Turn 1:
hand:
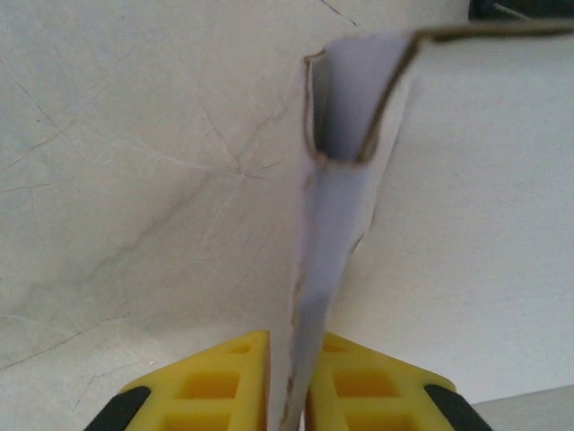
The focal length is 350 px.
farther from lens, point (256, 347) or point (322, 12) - point (322, 12)
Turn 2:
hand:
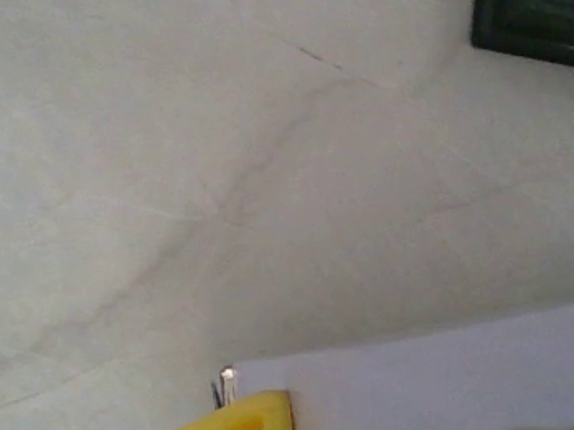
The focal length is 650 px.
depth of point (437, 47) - 246mm
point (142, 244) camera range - 225mm
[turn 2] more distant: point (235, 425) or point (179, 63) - point (179, 63)
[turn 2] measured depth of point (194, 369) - 227mm
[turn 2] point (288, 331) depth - 233mm
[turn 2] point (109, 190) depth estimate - 224mm
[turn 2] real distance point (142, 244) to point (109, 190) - 22mm
